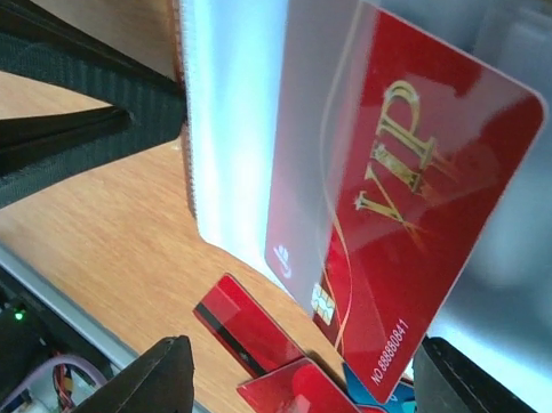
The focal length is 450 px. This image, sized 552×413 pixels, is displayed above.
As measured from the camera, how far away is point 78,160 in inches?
4.97

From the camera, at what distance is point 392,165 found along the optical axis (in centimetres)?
8.3

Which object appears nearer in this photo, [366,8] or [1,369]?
[366,8]

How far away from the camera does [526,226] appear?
0.082m

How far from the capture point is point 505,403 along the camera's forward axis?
0.063 m

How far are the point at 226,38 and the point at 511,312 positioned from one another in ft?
0.286

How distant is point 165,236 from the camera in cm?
19.8

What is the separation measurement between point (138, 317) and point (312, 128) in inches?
8.65

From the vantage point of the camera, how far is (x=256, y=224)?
0.132m

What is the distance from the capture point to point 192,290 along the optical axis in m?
0.209

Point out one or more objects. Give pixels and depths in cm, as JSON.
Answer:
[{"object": "red VIP credit card", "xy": [417, 193], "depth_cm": 8.1}]

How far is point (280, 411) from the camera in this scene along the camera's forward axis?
21.6 cm

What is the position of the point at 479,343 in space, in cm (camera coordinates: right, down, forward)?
(4.8, 3.3, 10.4)

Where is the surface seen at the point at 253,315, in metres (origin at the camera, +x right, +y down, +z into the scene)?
(-0.009, 0.044, 0.184)

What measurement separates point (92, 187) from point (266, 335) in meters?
0.110

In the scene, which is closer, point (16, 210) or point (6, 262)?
point (16, 210)

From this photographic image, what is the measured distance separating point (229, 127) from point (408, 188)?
54mm

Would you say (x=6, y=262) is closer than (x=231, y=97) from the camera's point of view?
No
